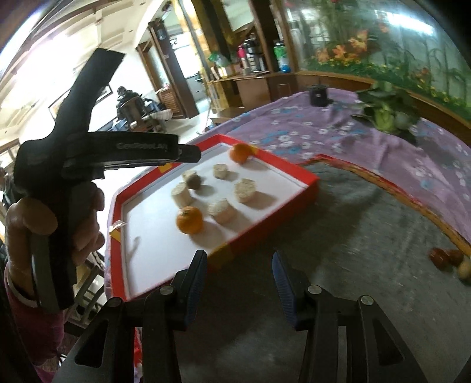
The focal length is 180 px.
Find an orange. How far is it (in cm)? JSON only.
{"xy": [190, 217], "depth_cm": 20.1}
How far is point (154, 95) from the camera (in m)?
3.68
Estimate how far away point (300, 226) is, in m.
0.19
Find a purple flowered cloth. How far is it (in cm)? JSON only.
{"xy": [275, 123], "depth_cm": 40.2}
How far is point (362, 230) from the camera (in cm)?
16.3
